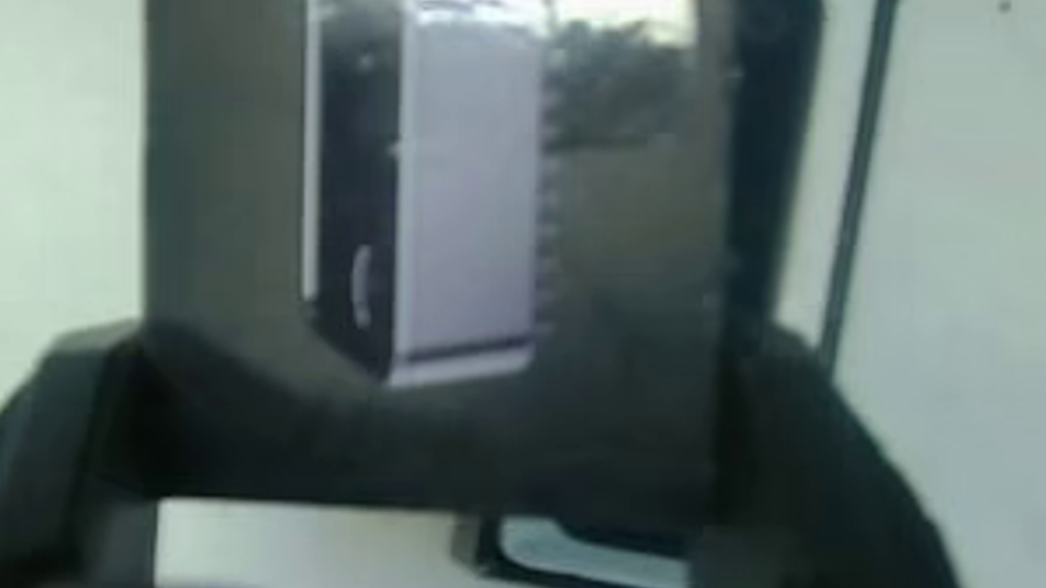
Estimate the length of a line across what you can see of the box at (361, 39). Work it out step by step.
Physical span ≈ 5.4 cm
Edge pixels: (147, 34), (728, 50)
Span in the image = √((728 - 147)² + (50 - 34)²) = 581 px
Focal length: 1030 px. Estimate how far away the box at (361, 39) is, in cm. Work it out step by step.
Distance from the camera = focal length · physical span / span in the image = 1030 · 5.4 / 581 = 9.6 cm
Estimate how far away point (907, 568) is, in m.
0.076
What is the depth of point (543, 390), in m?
0.096
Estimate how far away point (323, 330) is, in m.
0.098
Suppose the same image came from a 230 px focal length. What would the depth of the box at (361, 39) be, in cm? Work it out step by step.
Distance from the camera = focal length · physical span / span in the image = 230 · 5.4 / 581 = 2.1 cm
